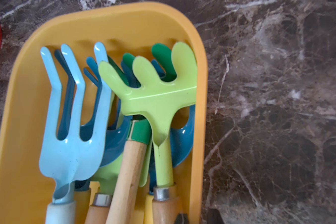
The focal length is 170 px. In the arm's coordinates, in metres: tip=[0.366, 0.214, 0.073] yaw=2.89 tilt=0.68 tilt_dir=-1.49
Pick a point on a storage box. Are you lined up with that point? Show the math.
Storage box: pixel (21, 159)
Spot straight below the gripper: (193, 223)
Error right in the picture: about -0.154 m
Error up in the picture: about 0.032 m
Picture right, in the arm's axes = (cos(yaw), sin(yaw)) = (cos(2.89), sin(2.89)) = (-0.969, 0.249)
Picture up, in the arm's axes = (-sin(yaw), cos(yaw)) = (-0.249, -0.969)
Move = error right * picture right + error up * picture up = -0.154 * (-0.969, 0.249) + 0.032 * (-0.249, -0.969) = (0.141, -0.069) m
New position = tip + move = (0.366, 0.214) + (0.141, -0.069) = (0.507, 0.145) m
Length of the move = sqrt(0.141^2 + (-0.069)^2) = 0.157 m
Lined up (within 0.02 m)? 0.157 >= 0.02, so no
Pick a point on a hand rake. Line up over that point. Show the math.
Hand rake: pixel (160, 95)
Spot straight below the gripper: (193, 223)
Error right in the picture: about -0.033 m
Error up in the picture: about 0.080 m
Picture right, in the arm's axes = (cos(yaw), sin(yaw)) = (cos(2.89), sin(2.89)) = (-0.969, 0.249)
Picture up, in the arm's axes = (-sin(yaw), cos(yaw)) = (-0.249, -0.969)
Move = error right * picture right + error up * picture up = -0.033 * (-0.969, 0.249) + 0.080 * (-0.249, -0.969) = (0.012, -0.086) m
New position = tip + move = (0.366, 0.214) + (0.012, -0.086) = (0.378, 0.128) m
Length of the move = sqrt(0.012^2 + (-0.086)^2) = 0.087 m
Already lined up (within 0.02 m)? 0.087 >= 0.02, so no
